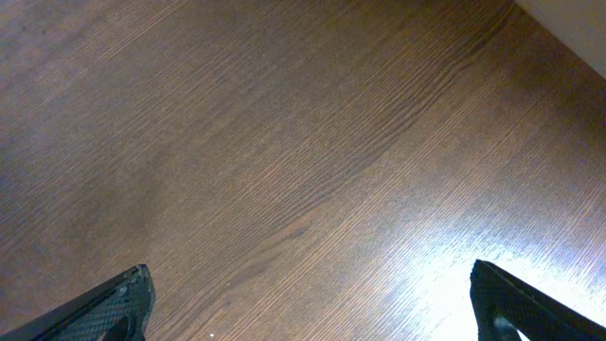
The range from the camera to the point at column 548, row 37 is 36 cm.
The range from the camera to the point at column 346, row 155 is 32 cm.
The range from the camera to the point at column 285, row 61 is 34 cm.
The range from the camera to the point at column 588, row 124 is 34 cm.
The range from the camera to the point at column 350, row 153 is 32 cm.
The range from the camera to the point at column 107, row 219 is 29 cm.
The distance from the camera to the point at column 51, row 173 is 30 cm.
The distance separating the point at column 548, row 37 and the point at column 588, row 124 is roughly 11 cm.
